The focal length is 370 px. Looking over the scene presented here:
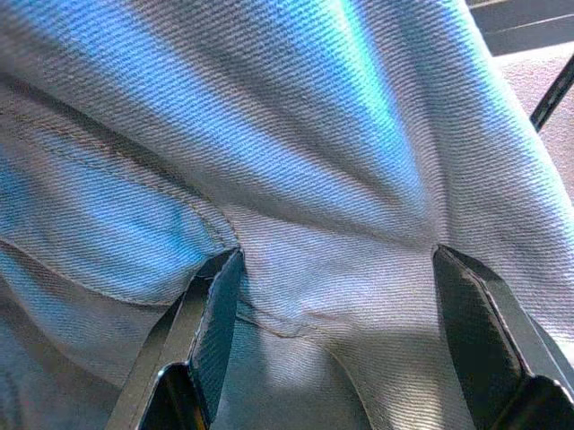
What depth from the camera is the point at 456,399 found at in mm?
101

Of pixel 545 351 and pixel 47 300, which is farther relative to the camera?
pixel 47 300

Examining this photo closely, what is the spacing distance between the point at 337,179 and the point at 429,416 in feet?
0.24

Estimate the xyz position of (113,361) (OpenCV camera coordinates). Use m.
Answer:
(-0.056, 0.047, 0.115)

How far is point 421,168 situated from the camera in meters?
0.09

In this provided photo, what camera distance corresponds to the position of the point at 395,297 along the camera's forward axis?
0.350 feet

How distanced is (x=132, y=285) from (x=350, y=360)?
0.228 ft

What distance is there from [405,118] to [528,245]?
4.5 centimetres

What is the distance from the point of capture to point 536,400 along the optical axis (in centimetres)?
6.5

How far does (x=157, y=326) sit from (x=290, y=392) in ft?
0.21

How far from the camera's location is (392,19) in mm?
70

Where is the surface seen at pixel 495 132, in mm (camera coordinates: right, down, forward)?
(44, -18, 79)

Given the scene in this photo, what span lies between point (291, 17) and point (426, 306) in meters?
0.08

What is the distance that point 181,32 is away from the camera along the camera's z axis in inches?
2.57

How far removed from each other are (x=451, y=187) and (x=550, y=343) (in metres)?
0.04

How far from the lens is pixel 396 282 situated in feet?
0.35

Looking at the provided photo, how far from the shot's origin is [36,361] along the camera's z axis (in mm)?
123

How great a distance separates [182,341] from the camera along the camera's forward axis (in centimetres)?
7.0

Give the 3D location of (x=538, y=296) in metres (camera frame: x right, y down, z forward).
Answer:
(0.065, 0.022, 0.095)

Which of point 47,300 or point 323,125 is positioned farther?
point 47,300

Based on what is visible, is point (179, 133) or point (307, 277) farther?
point (307, 277)
